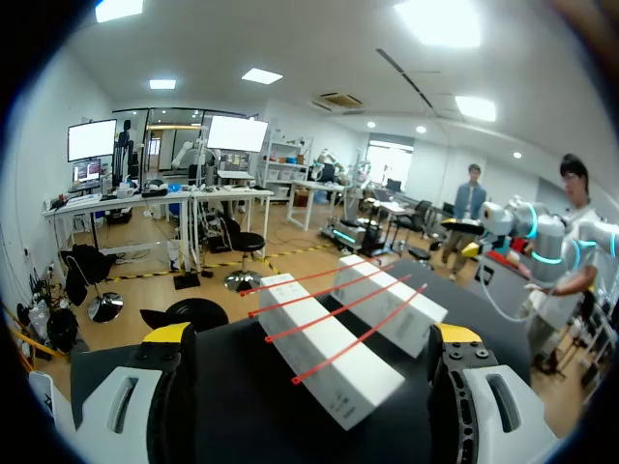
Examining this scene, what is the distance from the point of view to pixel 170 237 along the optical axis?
2255 mm

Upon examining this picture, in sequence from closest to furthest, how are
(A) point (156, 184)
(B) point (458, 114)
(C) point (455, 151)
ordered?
(A) point (156, 184) → (B) point (458, 114) → (C) point (455, 151)

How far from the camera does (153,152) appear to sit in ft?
12.330

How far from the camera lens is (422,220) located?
10.135ft

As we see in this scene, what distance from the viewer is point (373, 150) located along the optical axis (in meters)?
5.606

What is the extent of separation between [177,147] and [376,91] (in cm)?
493.0

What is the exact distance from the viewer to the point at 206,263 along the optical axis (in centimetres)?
190.0

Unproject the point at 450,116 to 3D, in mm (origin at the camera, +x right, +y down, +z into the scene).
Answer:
(2449, -2212, 2585)

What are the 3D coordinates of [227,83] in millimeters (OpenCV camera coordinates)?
(-1730, -3122, 2952)

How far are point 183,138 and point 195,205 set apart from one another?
439.8 centimetres

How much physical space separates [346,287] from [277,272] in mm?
1638

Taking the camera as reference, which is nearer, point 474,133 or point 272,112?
point 474,133

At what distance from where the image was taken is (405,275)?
28.02 inches

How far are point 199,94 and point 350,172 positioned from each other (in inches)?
158.56

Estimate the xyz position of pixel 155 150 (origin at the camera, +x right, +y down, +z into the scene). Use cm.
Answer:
(-415.0, -232.4, 377.4)

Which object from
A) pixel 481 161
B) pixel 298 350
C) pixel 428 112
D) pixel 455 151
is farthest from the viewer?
pixel 455 151

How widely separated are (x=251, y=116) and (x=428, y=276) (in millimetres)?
5616

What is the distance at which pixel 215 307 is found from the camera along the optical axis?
84.0cm

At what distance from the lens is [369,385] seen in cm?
18.5

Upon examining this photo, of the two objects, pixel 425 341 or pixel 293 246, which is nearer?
pixel 425 341

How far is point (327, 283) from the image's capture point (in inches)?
79.93

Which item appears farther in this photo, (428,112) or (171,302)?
(428,112)

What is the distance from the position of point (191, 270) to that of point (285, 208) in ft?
10.052
